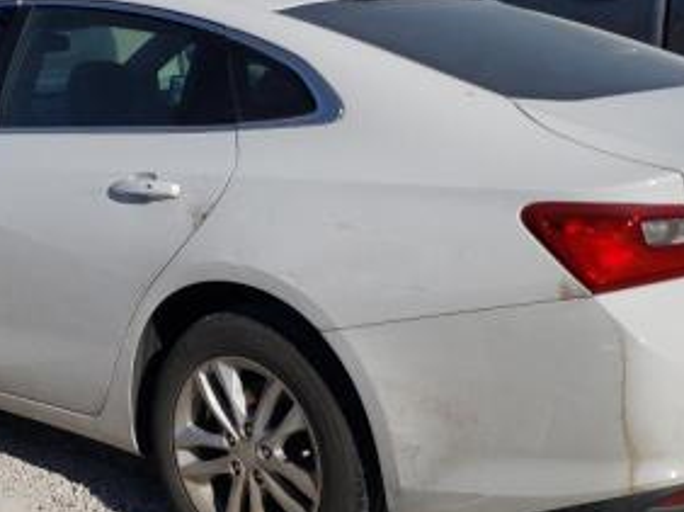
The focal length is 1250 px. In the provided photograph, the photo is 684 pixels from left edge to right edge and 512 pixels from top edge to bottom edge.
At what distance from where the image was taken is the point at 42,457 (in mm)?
4210

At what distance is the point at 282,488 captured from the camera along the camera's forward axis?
10.4 ft

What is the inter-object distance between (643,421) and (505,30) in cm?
143

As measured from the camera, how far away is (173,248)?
323cm

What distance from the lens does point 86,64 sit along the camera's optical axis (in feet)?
12.1

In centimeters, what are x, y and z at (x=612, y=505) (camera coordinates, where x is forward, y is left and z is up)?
(270, -57, -53)

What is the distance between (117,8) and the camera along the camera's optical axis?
3664mm

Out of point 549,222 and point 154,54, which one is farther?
point 154,54

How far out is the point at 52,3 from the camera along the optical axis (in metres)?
3.86

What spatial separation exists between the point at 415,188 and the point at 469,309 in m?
0.31

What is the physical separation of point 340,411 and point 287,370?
168mm

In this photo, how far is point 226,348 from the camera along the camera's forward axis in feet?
10.4

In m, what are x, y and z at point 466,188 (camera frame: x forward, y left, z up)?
(2.78, -0.27, 0.15)

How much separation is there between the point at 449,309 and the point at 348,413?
42cm

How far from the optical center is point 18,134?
12.2 ft

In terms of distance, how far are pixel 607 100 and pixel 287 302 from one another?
3.02 feet

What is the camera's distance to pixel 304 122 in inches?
123

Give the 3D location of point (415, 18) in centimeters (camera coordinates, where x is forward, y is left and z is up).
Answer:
(357, -21, 67)

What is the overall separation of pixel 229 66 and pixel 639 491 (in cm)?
151
